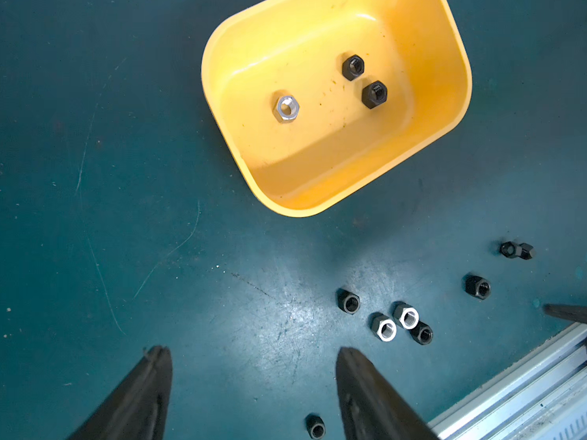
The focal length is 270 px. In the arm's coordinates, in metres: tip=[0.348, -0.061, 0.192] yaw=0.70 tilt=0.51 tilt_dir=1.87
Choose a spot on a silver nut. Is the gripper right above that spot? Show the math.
Silver nut: at (286, 108)
Going straight down, the gripper lands at: (217, 264)
Error right in the image: about 0.074 m
Error up in the image: about 0.153 m
Image right, in the arm's axes = (cos(yaw), sin(yaw)) = (cos(0.70), sin(0.70)) = (0.765, 0.644)
Image up, in the arm's axes = (-sin(yaw), cos(yaw)) = (-0.644, 0.765)
Move = error right * image right + error up * image up = 0.074 * (0.765, 0.644) + 0.153 * (-0.644, 0.765) = (-0.042, 0.165) m
Target = tip + move = (0.348, -0.061) + (-0.042, 0.165) = (0.306, 0.104) m
Distance to move = sqrt((-0.042)^2 + 0.165^2) = 0.170 m
Lined up (within 0.02 m)? 0.170 >= 0.02, so no
